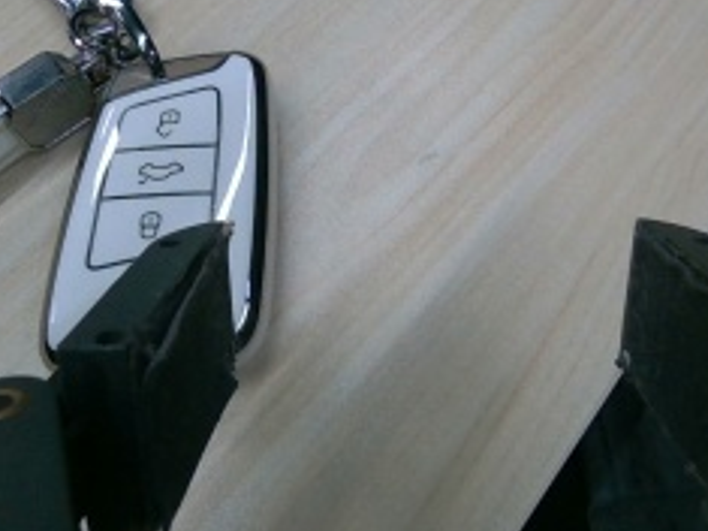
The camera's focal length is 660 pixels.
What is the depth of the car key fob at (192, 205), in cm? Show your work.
Actual size ≈ 3.7 cm
Edge pixels: (70, 205), (266, 205)
Size in the image = 266 - 70 = 196 px
Distance from the camera = focal length · actual size / size in the image = 660 · 3.7 / 196 = 12.5 cm
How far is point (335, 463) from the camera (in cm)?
12.0
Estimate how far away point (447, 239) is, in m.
0.138
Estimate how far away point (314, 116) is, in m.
0.148
